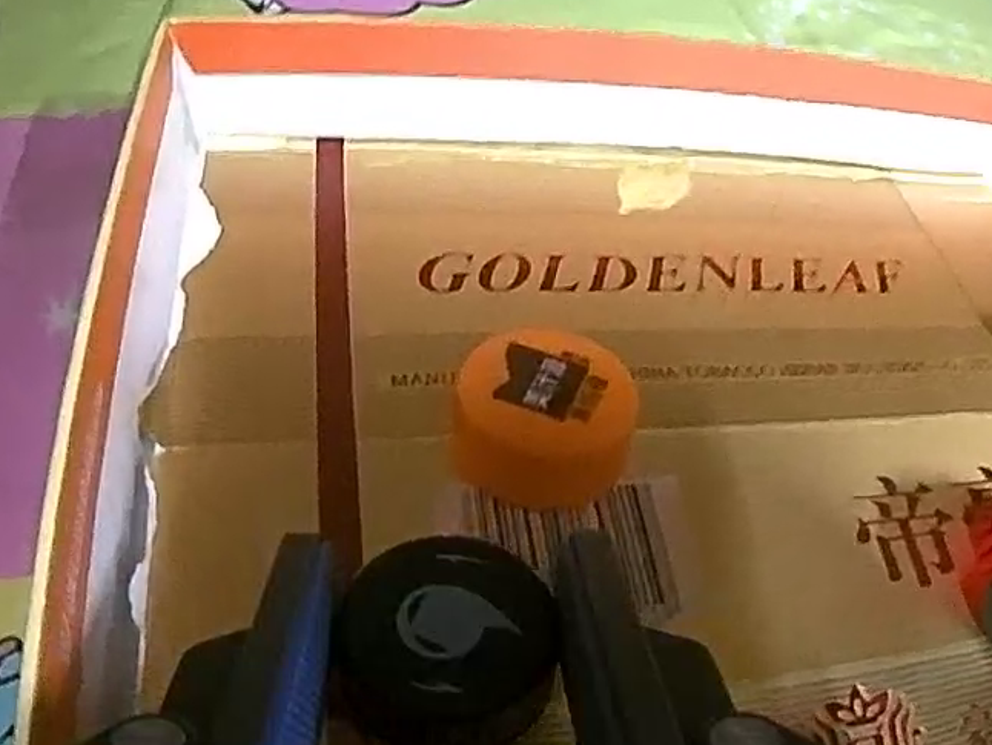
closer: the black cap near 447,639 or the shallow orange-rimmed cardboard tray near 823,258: black cap
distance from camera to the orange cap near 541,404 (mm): 146
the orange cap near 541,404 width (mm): 29
